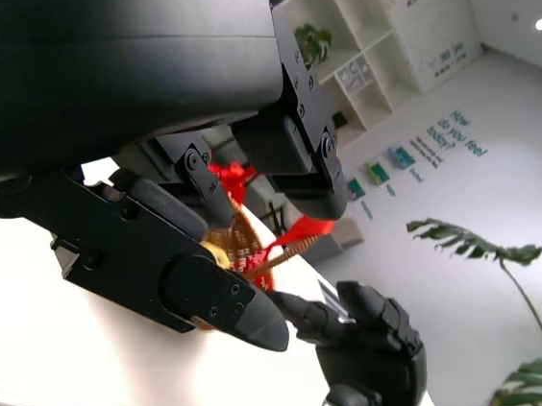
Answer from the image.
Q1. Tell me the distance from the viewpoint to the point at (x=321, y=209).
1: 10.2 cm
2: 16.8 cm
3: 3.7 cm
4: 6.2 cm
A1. 2

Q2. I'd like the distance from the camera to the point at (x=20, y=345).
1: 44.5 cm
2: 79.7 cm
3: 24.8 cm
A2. 3

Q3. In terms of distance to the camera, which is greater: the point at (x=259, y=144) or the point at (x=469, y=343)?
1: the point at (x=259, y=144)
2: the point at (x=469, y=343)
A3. 2

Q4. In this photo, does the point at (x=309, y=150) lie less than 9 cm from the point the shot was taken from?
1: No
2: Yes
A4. 1

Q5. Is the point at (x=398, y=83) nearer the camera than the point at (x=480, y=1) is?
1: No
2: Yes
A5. 1

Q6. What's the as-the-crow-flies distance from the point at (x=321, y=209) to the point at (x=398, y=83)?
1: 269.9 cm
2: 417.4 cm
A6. 2

